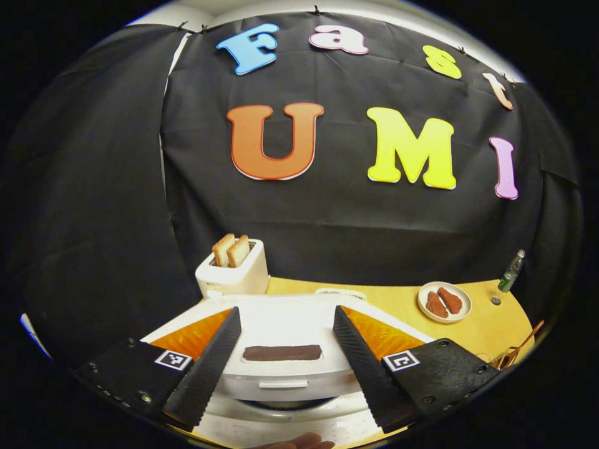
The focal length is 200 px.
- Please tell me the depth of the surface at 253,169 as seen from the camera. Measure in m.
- Approx. 0.585 m
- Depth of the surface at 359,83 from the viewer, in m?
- Approx. 0.459 m
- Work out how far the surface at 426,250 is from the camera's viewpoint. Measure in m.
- Approx. 0.596 m
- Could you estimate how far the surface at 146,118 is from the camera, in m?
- Approx. 0.423 m
